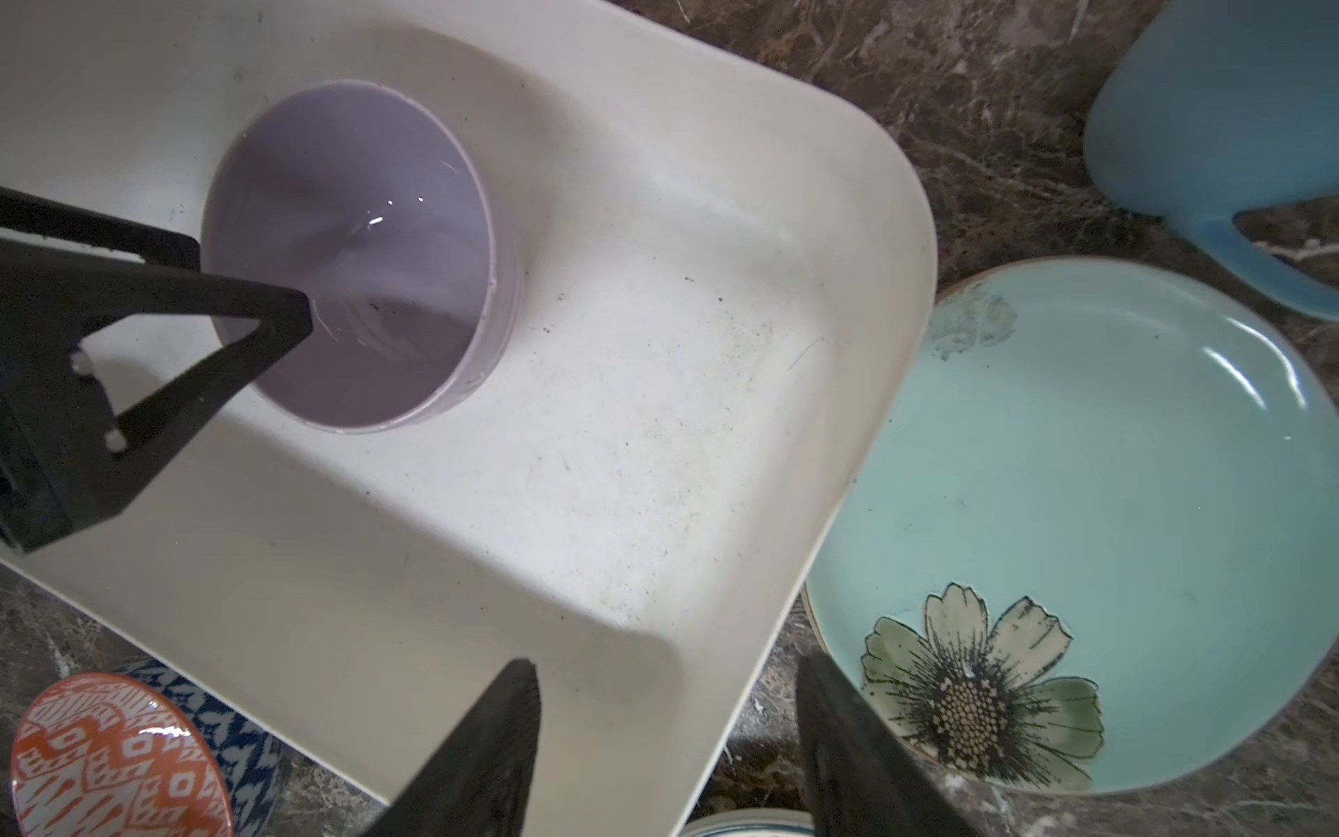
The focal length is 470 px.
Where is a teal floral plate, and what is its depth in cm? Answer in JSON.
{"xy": [1086, 471], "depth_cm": 19.1}
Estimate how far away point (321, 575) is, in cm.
24.5
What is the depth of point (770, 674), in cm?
22.2
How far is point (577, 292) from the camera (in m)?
0.217
